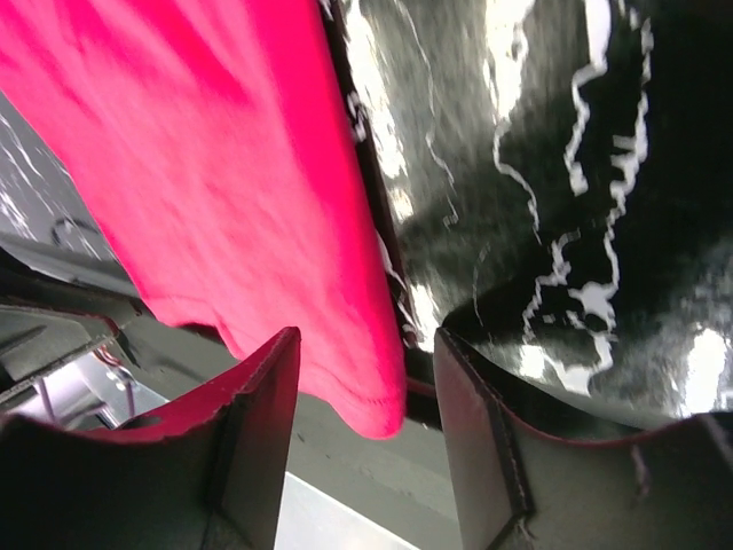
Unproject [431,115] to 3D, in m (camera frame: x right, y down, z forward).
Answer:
(0.014, -0.040, 0.108)

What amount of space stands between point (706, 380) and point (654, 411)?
1.8cm

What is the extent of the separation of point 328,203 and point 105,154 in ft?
0.464

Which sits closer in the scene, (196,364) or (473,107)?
(473,107)

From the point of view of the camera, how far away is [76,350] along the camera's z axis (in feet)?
0.835

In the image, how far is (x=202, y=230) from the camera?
0.191m

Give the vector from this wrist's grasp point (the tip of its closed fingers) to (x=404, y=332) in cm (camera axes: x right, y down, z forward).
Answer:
(1.4, 0.0, 1.2)

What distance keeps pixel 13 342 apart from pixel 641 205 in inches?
11.98

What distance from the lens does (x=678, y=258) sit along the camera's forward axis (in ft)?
0.303

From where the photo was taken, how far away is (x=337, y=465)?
26.2cm

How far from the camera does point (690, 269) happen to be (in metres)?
0.092

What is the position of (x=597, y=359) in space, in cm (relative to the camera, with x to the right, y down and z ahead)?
(6.0, 2.1, 11.9)

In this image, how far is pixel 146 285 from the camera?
271mm

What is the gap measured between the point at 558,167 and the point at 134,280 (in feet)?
0.855

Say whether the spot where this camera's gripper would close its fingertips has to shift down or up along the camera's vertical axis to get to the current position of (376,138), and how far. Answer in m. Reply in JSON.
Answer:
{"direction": "up", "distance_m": 0.058}

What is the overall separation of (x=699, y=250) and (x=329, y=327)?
0.117 metres

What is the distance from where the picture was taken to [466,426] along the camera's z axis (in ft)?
0.328

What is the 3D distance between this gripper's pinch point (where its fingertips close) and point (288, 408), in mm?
37

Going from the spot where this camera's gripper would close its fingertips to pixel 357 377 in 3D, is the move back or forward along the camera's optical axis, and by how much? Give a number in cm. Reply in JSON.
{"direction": "forward", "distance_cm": 2.3}

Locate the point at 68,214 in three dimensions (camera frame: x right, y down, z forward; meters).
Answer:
(-0.214, -0.046, 0.313)

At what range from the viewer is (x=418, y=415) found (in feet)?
0.610

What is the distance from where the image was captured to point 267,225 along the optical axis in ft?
0.534

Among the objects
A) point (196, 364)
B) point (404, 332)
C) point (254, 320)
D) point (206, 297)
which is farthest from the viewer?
point (196, 364)

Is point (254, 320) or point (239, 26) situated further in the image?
point (254, 320)

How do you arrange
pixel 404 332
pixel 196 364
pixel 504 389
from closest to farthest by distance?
pixel 504 389, pixel 404 332, pixel 196 364

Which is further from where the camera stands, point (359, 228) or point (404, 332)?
point (404, 332)

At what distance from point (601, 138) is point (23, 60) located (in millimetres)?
241
